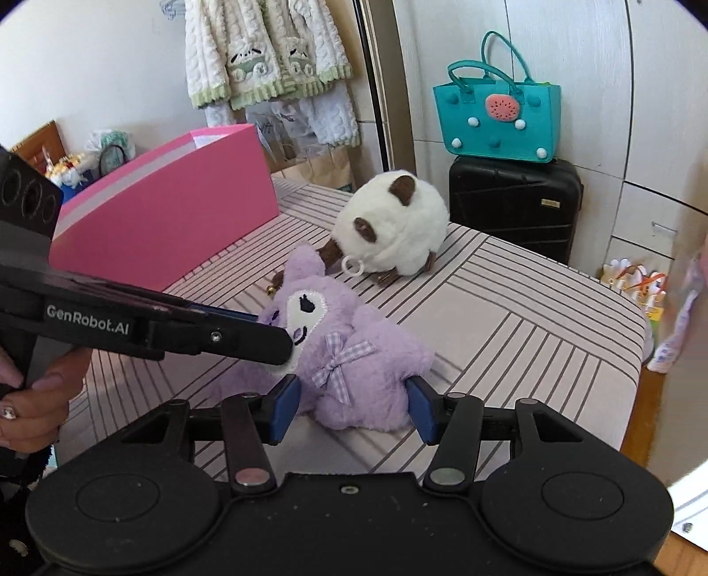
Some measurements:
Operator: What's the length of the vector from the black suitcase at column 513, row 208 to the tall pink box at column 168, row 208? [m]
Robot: approximately 0.751 meters
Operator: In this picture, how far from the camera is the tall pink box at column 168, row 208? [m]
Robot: approximately 0.263 meters
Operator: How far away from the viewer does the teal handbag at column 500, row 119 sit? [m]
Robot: approximately 0.623 meters
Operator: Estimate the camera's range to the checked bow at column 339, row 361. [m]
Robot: approximately 0.149 meters
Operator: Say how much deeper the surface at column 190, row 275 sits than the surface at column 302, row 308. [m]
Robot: approximately 0.141 meters
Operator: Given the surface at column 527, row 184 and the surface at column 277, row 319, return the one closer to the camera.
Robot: the surface at column 277, row 319
